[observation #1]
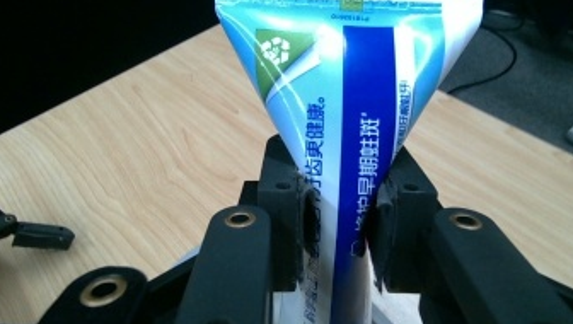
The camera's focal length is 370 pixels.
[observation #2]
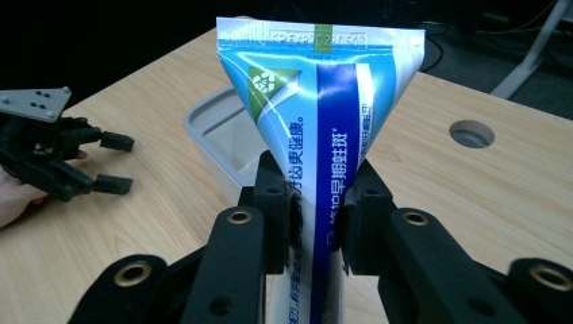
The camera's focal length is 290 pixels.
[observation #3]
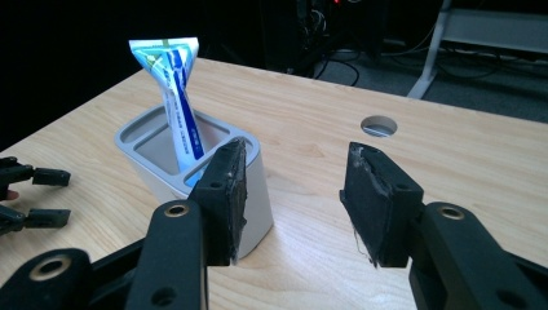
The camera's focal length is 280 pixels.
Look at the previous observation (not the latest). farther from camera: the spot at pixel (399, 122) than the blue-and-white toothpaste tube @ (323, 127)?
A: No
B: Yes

B

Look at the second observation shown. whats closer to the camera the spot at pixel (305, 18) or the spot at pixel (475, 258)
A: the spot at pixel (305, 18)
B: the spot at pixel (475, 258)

B

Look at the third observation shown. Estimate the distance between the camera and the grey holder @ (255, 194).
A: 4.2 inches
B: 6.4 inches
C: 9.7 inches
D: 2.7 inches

C

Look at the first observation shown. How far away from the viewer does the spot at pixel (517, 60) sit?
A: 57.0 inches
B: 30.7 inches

A

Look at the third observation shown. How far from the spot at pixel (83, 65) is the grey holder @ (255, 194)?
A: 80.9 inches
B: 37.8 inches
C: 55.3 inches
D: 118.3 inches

B

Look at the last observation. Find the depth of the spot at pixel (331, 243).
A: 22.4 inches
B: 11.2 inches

B

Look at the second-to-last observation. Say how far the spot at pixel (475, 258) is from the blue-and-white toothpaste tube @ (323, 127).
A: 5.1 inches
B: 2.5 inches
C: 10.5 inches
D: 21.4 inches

C

